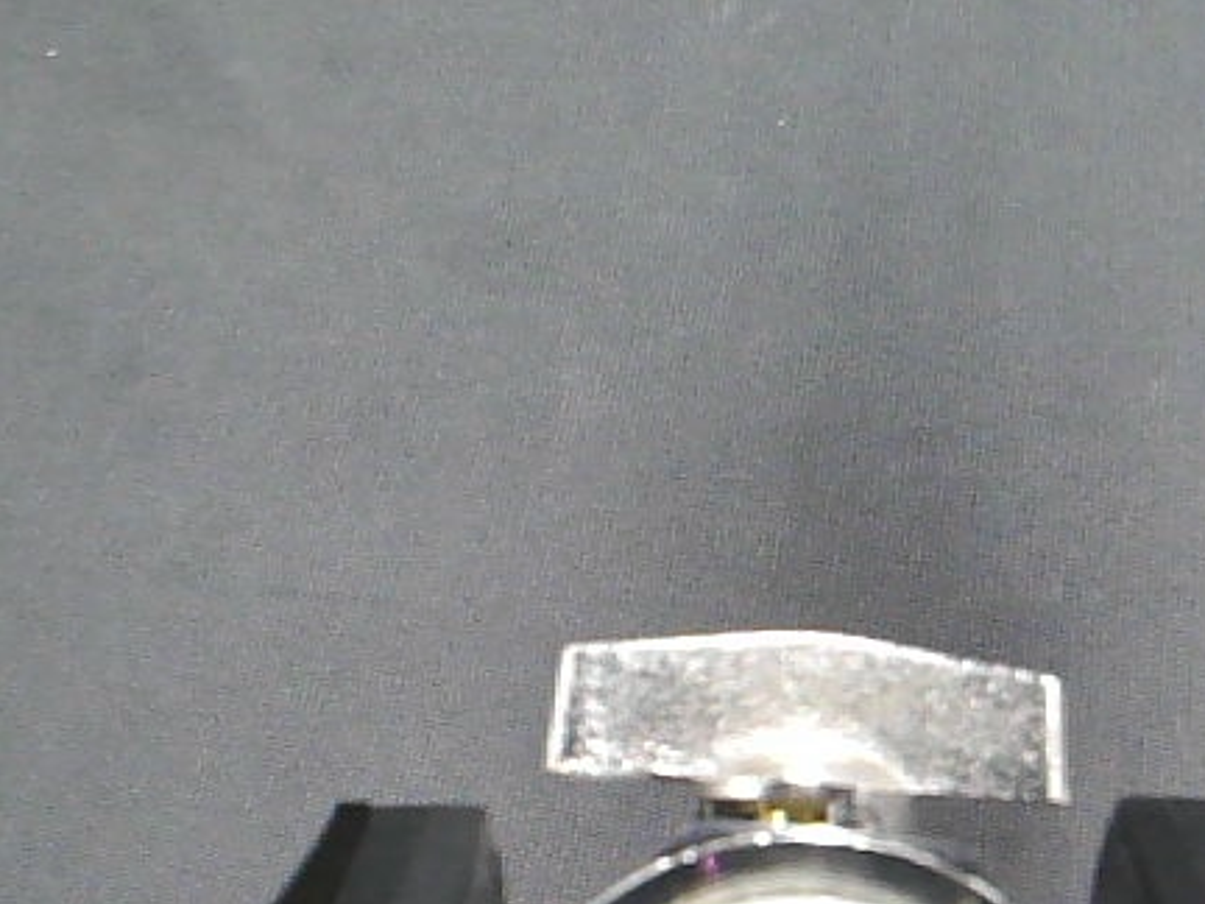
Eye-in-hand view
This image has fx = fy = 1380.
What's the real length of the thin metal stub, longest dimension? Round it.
~5 centimetres
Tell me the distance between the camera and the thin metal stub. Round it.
~13 centimetres
